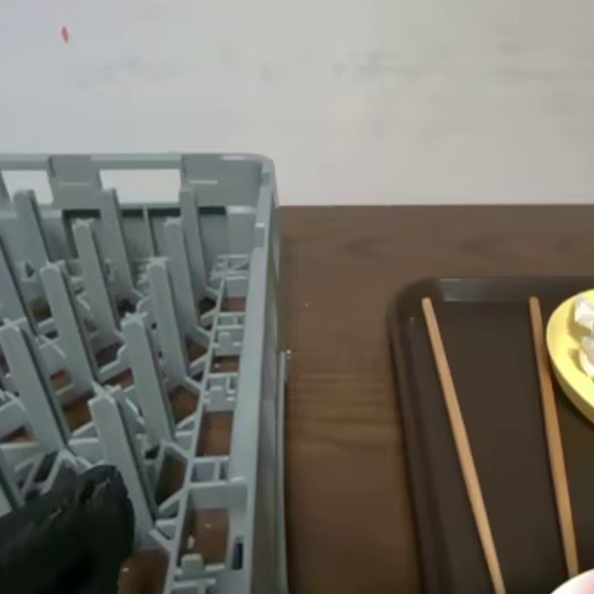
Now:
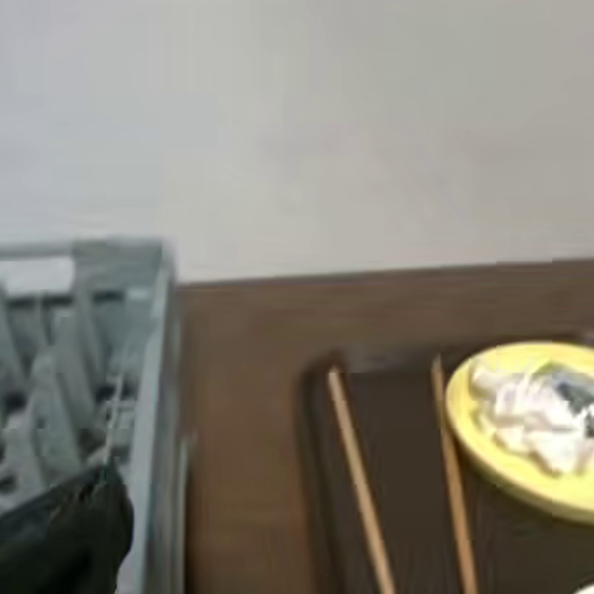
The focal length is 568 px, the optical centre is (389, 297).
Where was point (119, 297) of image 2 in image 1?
[222, 211]
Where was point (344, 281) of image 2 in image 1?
[438, 212]
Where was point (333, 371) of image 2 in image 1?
[426, 298]
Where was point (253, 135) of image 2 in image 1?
[356, 53]
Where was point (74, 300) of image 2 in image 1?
[180, 212]
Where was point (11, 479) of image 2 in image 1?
[125, 375]
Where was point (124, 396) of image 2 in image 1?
[223, 308]
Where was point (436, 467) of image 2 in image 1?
[533, 402]
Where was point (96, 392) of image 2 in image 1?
[199, 303]
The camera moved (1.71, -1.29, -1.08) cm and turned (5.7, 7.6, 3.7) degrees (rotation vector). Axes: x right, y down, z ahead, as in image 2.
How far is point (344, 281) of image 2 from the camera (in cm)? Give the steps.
Same point in image 1: (438, 212)
Lens distortion: small
Corrected for the turn = (438, 212) rotated by (-5.7, -7.6, -3.7) degrees = (359, 269)
Parallax in x = 359 - 344 = 15 px
Pixels from centre = 359 - 389 = -30 px
Depth = (focal length * move right - pixels from centre * move ahead) / parallax = (568 * 1.71 - (-30) * (-1.08)) / 15 = (971.28 - 32.4) / 15 = 938.88 / 15 = 62.6 cm
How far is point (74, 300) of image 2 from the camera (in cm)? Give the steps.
Same point in image 1: (180, 212)
Lens distortion: small
Corrected for the turn = (180, 212) rotated by (-5.7, -7.6, -3.7) degrees = (88, 283)
Parallax in y = 283 - 300 = -17 px
Pixels from centre = 283 - 297 = -14 px
Depth = (focal length * move down - pixels from centre * move ahead) / parallax = (568 * (-1.29) - (-14) * (-1.08)) / (-17) = (-732.72 - 15.12) / (-17) = -747.84 / (-17) = 44.0 cm
